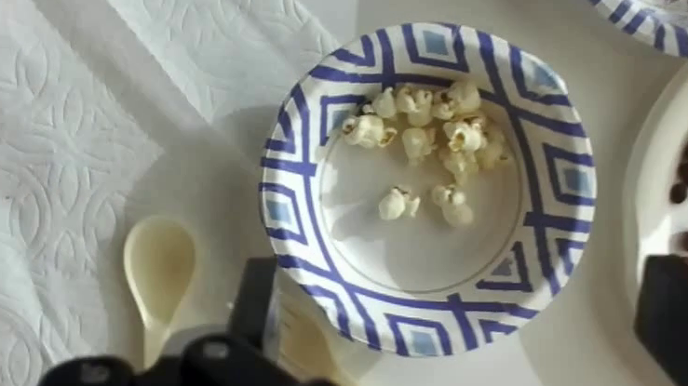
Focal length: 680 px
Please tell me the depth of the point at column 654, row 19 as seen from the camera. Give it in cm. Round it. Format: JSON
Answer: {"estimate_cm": 31}
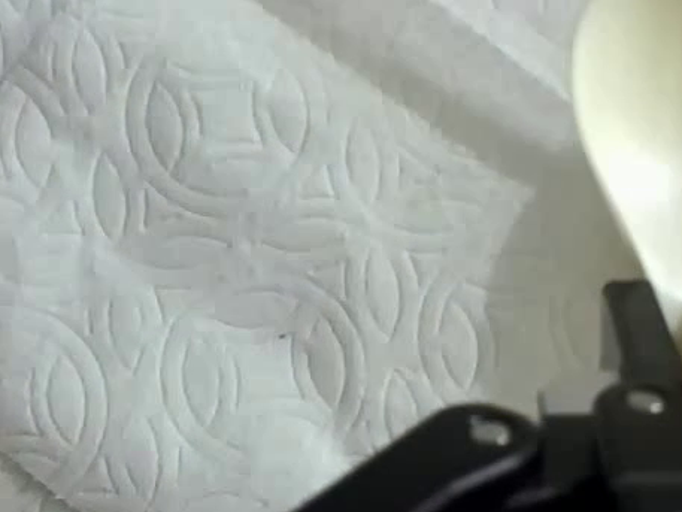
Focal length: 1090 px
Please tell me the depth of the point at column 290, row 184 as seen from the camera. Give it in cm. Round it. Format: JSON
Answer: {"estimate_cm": 32}
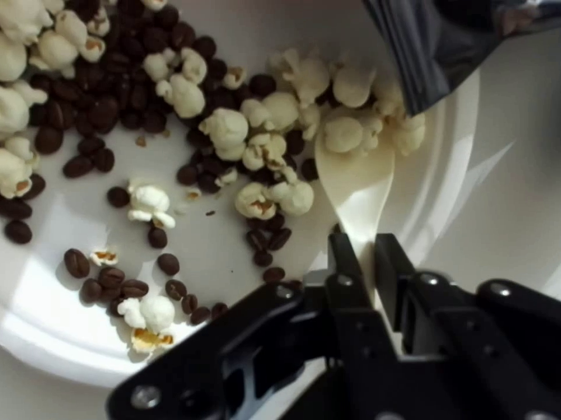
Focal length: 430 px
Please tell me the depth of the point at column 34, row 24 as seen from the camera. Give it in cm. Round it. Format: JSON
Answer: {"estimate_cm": 13}
